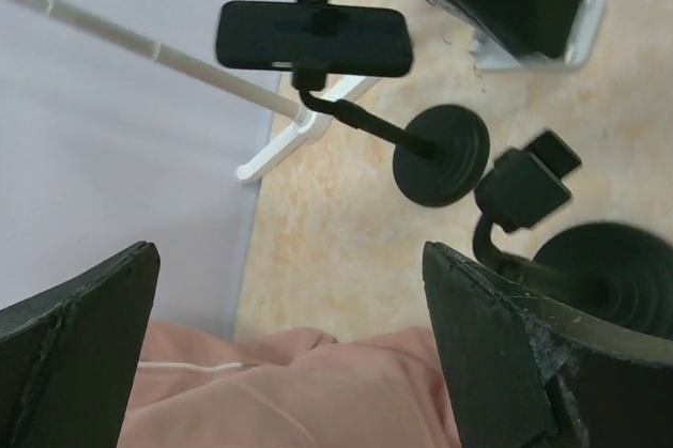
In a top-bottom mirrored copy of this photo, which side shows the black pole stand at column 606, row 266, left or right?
right
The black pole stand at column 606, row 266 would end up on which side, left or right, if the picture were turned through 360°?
right
